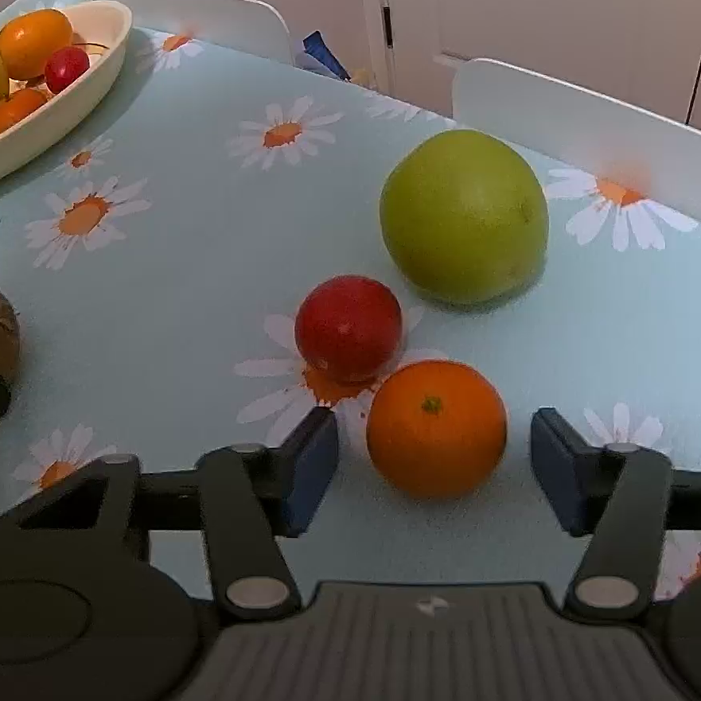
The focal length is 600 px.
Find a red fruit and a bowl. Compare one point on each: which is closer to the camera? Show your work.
Red fruit: at (348, 327), depth: about 16.6 cm
Bowl: at (101, 22), depth: about 33.7 cm
Depths: 16.6 < 33.7
Closer: red fruit
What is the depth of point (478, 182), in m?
0.168
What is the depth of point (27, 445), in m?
0.165
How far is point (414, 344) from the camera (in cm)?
19.0
